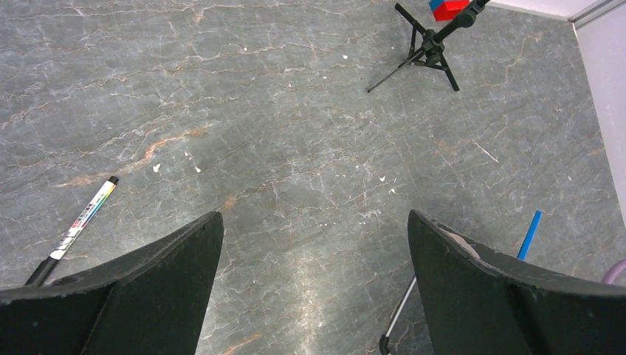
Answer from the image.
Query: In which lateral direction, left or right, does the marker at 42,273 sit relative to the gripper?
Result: Left.
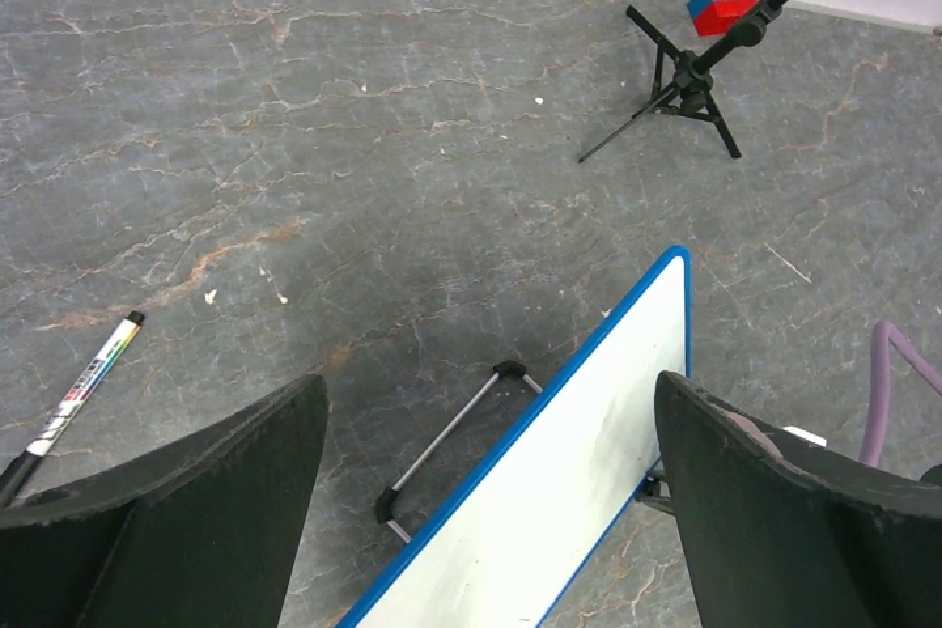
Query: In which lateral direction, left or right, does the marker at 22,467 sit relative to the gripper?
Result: Left.
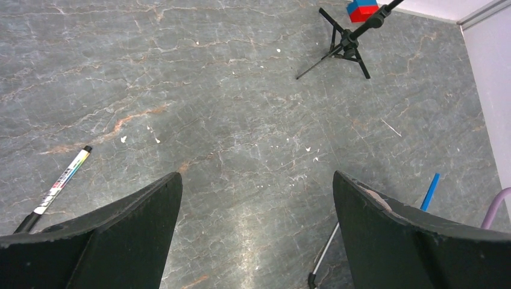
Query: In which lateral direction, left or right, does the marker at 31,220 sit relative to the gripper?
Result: Left.
